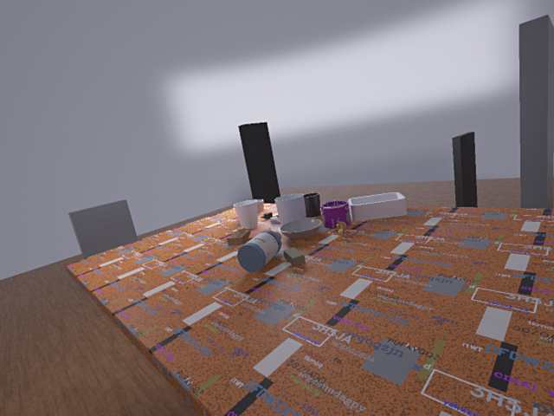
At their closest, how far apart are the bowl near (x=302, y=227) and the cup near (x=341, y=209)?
0.8 inches
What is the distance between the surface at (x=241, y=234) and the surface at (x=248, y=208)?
6.1 inches
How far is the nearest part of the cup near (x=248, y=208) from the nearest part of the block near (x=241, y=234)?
3.8 inches
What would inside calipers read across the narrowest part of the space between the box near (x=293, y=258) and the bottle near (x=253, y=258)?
0.6 inches
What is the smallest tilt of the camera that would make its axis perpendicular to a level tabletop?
78 deg
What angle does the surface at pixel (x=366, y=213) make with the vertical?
0 deg
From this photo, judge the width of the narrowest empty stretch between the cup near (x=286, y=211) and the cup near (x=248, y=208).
4.0 inches
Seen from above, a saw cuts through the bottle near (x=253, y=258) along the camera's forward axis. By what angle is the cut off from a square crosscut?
66 deg
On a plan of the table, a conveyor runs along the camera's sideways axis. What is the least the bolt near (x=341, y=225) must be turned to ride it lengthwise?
73 deg
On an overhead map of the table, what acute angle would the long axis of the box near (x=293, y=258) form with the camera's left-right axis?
72 deg
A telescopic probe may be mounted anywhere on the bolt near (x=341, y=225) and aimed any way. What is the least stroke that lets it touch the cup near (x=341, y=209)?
1.0 inches
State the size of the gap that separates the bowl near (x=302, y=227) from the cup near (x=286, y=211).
0.3 inches
